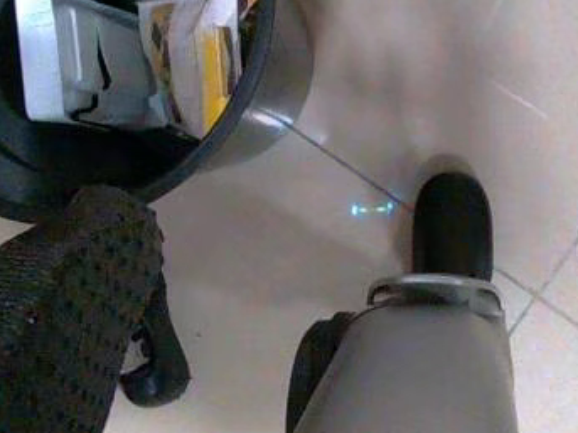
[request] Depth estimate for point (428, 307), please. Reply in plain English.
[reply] The camera is separated from point (428, 307) by 26.7 cm.
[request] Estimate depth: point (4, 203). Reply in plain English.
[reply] Point (4, 203) lies at roughly 41.1 cm from the camera.
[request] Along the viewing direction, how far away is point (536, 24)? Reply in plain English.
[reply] Point (536, 24) appears at a camera distance of 55.3 cm.
